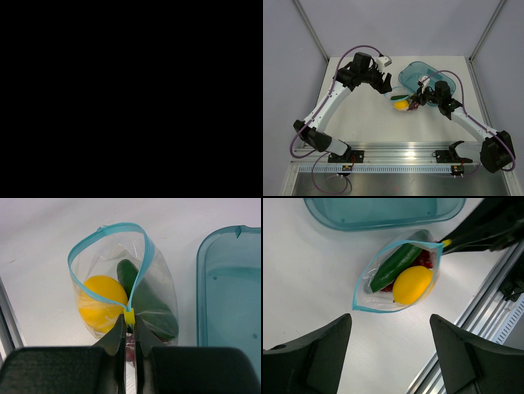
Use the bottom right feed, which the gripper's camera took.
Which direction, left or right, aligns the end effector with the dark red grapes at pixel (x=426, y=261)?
right
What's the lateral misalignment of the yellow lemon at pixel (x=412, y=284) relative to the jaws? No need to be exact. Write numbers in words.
right by three centimetres
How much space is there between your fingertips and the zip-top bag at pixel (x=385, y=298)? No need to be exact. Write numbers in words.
twenty-three centimetres
